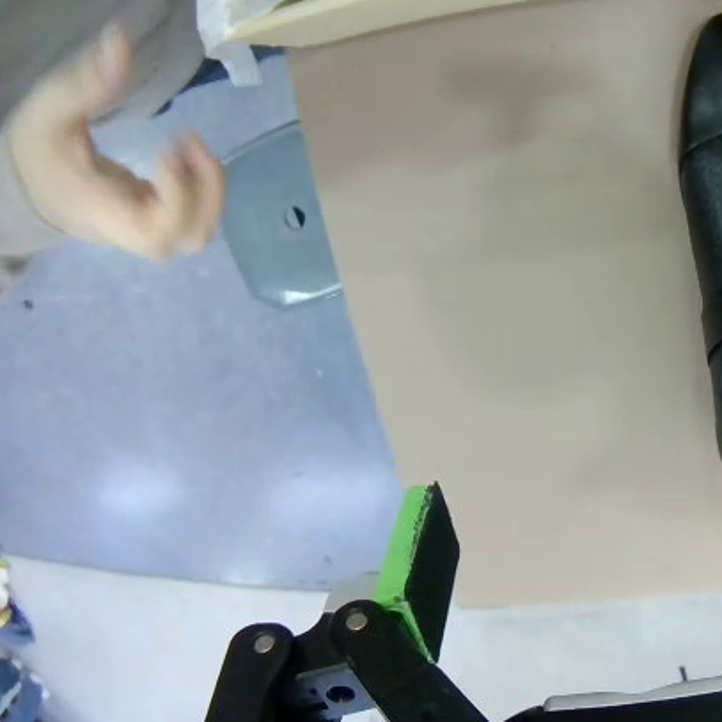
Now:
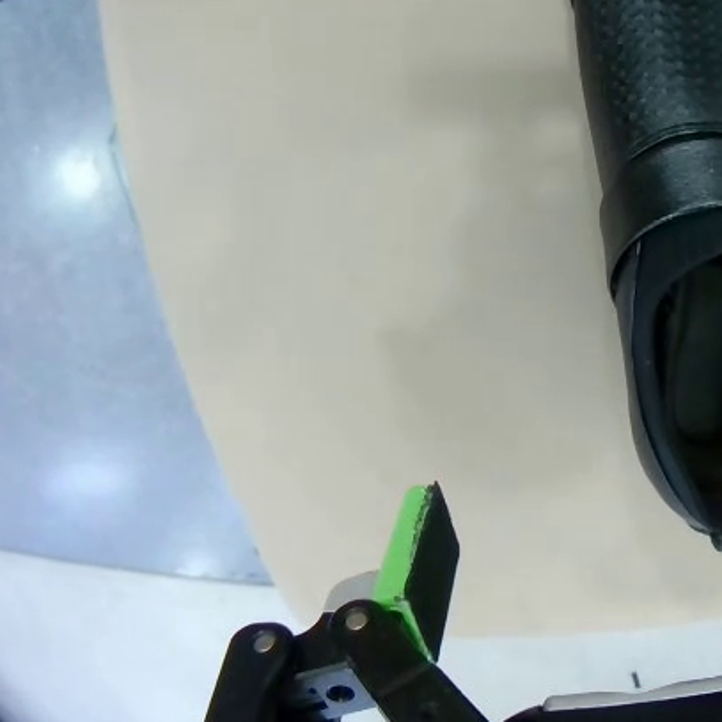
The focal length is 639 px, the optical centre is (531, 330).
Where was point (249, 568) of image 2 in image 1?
[318, 575]
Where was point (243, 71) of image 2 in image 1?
[436, 198]
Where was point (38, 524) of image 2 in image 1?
[104, 539]
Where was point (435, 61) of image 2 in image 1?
[581, 199]
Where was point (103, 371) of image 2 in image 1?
[178, 395]
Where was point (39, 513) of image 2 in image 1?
[106, 529]
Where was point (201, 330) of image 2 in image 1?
[393, 381]
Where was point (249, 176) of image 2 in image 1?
[440, 273]
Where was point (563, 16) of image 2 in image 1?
[669, 171]
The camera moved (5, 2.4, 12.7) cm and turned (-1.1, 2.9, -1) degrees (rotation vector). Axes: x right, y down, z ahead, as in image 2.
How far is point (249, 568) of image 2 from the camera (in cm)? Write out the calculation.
Same point in image 1: (318, 575)
Lens distortion: too large to triangulate
Depth by eye ≈ 158.0 cm
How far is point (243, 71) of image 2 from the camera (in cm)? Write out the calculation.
Same point in image 1: (436, 198)
Lens distortion: too large to triangulate
Depth by eye ≈ 24.2 cm
